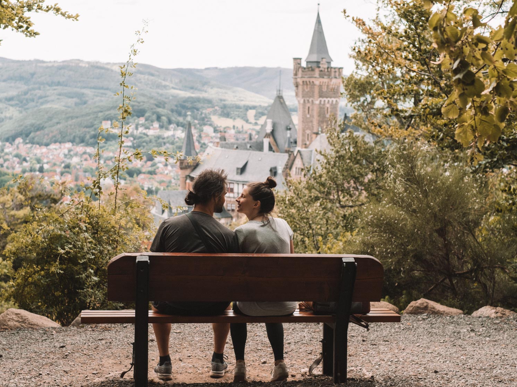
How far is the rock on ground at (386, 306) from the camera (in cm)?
659.0
